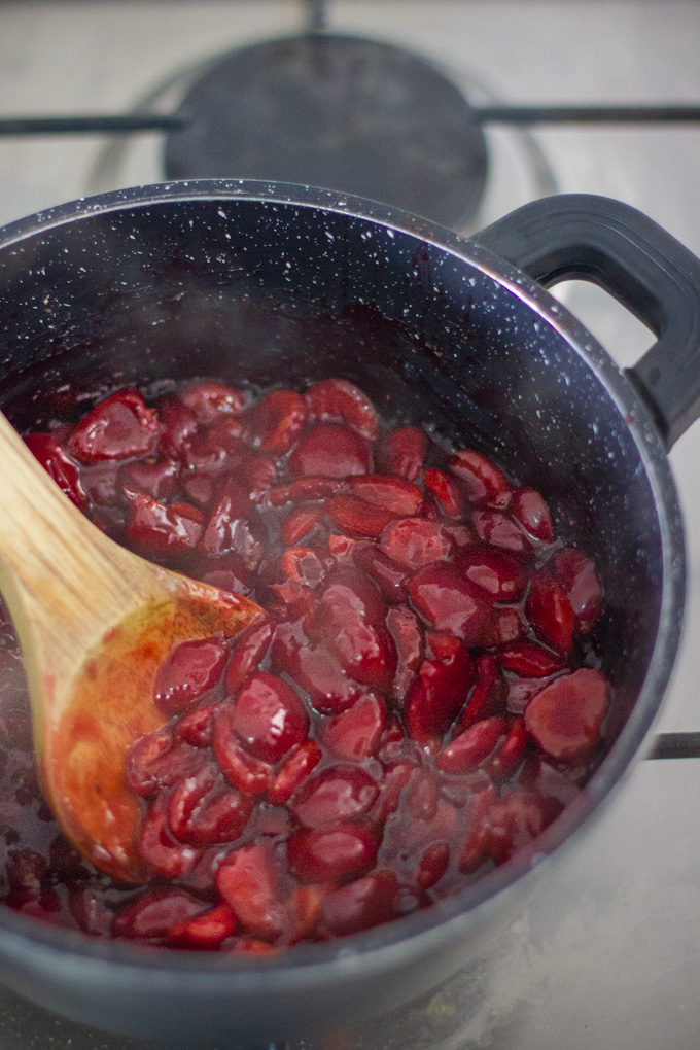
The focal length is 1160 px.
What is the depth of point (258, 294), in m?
0.30
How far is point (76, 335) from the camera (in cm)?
30.0
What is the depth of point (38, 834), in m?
0.27
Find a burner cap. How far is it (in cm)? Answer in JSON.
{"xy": [335, 126], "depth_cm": 36.3}
